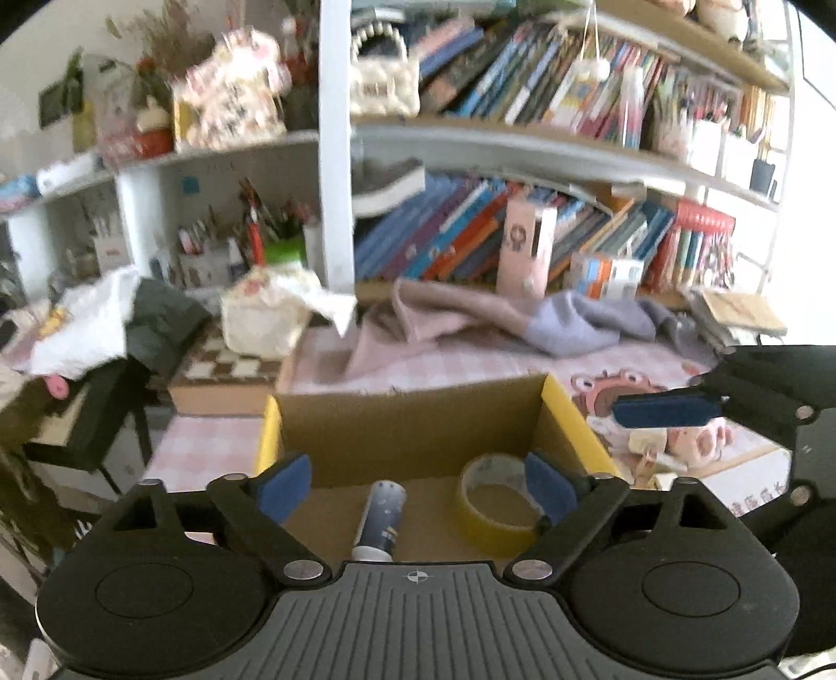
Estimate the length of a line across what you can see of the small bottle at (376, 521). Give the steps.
True size: about 3.0 cm
Endpoints: (361, 518), (398, 527)
Apparent size = sqrt((398 - 361)^2 + (527 - 518)^2) = 38 px
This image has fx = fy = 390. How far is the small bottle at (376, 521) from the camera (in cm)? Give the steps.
Depth = focal length * true size / apparent size = 390 * 3.0 / 38 = 30.8 cm
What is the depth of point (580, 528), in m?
0.066
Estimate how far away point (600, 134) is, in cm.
55.0
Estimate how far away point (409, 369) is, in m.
0.527
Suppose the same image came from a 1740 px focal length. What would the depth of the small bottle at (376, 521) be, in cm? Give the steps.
Depth = focal length * true size / apparent size = 1740 * 3.0 / 38 = 137.4 cm
